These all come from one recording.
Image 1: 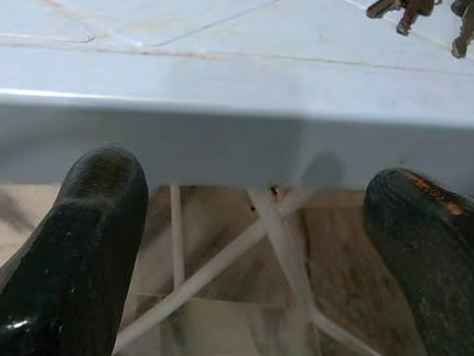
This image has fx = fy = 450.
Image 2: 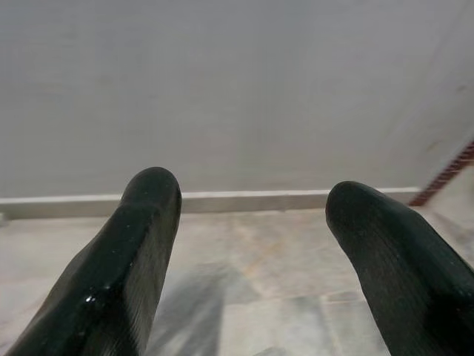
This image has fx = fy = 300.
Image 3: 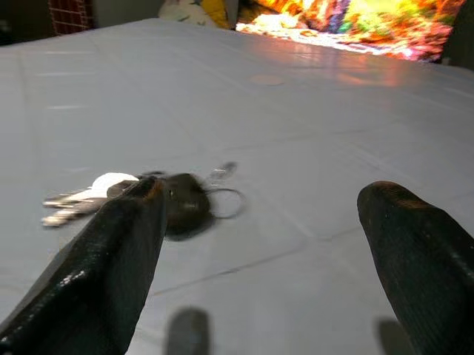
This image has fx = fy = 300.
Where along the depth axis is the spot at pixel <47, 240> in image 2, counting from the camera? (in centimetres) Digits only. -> 80.5
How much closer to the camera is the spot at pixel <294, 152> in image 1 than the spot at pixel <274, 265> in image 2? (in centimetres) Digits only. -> 68.7
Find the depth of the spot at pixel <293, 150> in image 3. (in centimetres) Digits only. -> 23.6
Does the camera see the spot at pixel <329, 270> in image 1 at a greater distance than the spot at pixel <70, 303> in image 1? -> Yep.
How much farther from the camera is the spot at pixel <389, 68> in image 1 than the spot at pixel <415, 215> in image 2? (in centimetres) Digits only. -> 10.7
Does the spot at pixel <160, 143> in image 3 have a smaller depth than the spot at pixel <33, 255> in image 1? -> Nope.
